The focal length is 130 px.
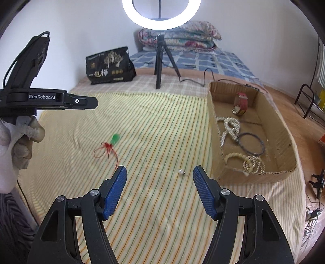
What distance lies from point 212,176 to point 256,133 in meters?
0.169

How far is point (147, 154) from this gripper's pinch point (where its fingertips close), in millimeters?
107

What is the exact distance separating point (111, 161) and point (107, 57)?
44.5 cm

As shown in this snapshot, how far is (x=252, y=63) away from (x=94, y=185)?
186.4 cm

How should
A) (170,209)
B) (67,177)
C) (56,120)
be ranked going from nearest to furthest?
(170,209), (67,177), (56,120)

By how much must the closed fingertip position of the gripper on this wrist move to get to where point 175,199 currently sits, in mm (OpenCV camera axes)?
(22, 63, 45)

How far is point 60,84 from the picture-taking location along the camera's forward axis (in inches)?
17.60

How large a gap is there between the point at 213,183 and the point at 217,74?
1.809ft

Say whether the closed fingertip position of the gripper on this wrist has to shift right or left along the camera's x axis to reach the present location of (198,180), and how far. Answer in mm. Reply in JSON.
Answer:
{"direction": "right", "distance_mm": 32}

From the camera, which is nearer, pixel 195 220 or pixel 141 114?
pixel 195 220

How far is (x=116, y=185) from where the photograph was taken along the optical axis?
0.289 feet

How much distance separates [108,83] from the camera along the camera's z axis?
1.608 ft

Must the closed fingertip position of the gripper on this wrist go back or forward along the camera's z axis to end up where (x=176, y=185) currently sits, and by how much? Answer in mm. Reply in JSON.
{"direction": "forward", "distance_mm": 60}

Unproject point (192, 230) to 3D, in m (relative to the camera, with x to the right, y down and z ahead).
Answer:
(0.048, 0.138, 0.138)

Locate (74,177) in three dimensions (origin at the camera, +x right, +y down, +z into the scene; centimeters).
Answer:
(-17.9, 8.9, 20.5)

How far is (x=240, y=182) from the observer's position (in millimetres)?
155

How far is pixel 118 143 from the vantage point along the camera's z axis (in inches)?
10.07

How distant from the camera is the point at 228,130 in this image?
235mm

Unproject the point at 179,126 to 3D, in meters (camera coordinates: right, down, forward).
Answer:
(0.042, -0.018, 0.274)

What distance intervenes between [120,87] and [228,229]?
0.495m

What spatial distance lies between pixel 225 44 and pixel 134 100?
58.66 inches

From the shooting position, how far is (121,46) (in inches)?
31.70

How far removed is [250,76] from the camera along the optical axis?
1.805 ft

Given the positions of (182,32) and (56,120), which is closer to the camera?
(56,120)

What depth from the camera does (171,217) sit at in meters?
0.155

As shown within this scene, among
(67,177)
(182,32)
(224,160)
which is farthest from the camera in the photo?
(182,32)

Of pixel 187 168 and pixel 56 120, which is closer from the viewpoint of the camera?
pixel 187 168
